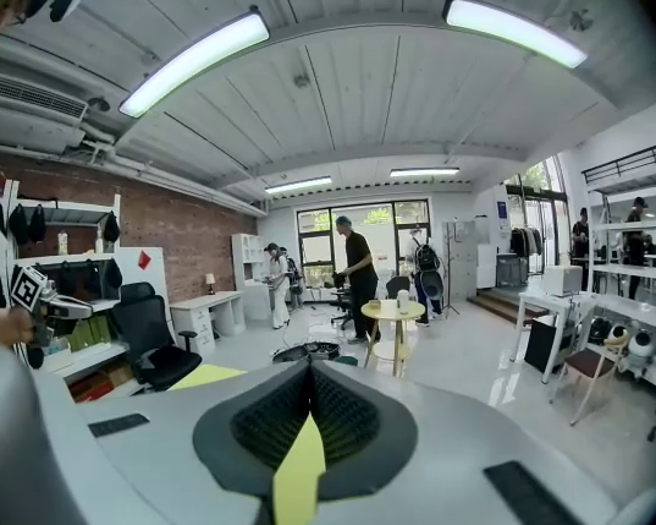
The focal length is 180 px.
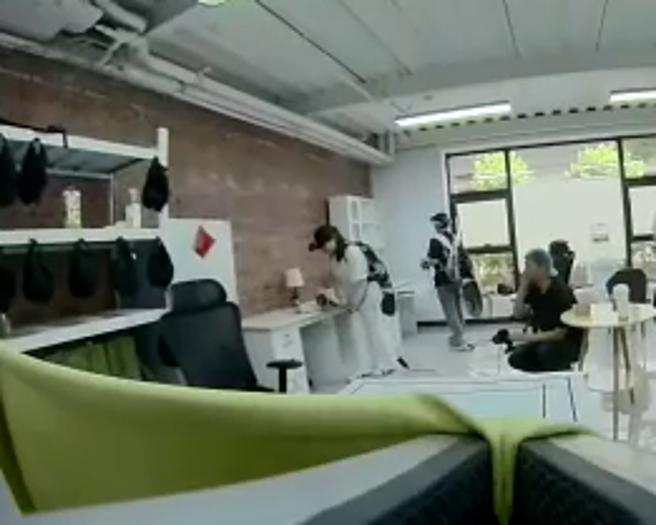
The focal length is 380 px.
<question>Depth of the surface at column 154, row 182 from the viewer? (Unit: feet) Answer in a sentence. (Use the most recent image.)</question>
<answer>Judging by eye, the surface at column 154, row 182 is 9.7 ft from the camera.</answer>
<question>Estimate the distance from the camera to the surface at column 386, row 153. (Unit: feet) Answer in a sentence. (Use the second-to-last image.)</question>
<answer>The surface at column 386, row 153 is at a depth of 11.8 ft.</answer>
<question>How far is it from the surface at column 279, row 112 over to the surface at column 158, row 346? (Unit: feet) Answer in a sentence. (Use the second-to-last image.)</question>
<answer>The surface at column 279, row 112 and the surface at column 158, row 346 sit about 12.0 ft from each other.</answer>
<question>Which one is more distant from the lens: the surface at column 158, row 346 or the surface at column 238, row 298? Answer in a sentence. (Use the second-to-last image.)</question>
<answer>Of the pair the surface at column 158, row 346 and the surface at column 238, row 298, the one farther out is the surface at column 238, row 298.</answer>
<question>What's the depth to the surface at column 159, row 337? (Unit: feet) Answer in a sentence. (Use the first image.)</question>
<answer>The camera sees the surface at column 159, row 337 at a depth of 5.6 ft.</answer>
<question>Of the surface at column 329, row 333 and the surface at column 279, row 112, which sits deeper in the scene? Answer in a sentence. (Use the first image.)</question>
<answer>Seen from the camera, of the surface at column 329, row 333 and the surface at column 279, row 112 the further one is the surface at column 329, row 333.</answer>
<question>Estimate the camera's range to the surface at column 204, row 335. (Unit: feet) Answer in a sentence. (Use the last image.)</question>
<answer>The surface at column 204, row 335 is at a depth of 10.2 ft.</answer>
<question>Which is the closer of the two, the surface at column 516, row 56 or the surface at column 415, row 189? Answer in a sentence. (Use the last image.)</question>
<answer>Of the surface at column 516, row 56 and the surface at column 415, row 189, the lower depth value goes to the surface at column 516, row 56.</answer>
